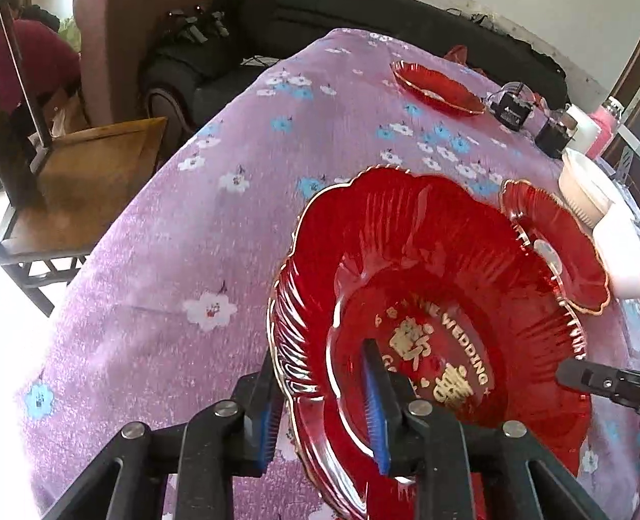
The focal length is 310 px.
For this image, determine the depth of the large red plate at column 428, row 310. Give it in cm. 16.8
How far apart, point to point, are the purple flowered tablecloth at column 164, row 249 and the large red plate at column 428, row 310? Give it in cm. 15.6
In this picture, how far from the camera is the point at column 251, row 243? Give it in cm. 18.1
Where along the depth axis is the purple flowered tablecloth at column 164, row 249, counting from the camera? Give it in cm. 16.5
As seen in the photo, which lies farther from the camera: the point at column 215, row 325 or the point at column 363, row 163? point at column 363, row 163
